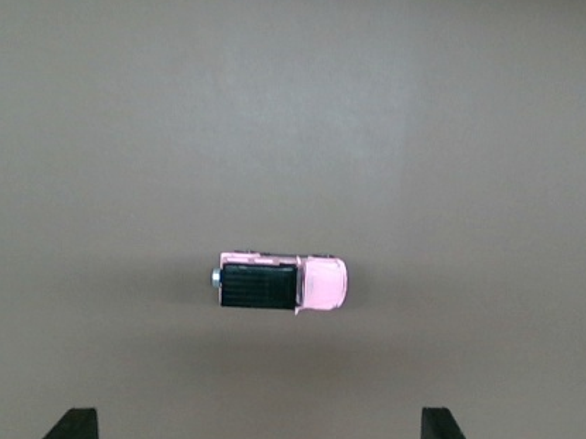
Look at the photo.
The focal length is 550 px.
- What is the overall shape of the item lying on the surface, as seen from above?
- It is roughly rectangular, with one rounded end.
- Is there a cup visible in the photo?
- No, there is not.
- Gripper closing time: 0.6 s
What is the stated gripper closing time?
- The stated gripper closing time is 0.6 s.
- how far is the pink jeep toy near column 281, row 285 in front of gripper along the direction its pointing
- About 348 millimeters.
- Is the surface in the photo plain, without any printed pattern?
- Yes, the surface is plain.
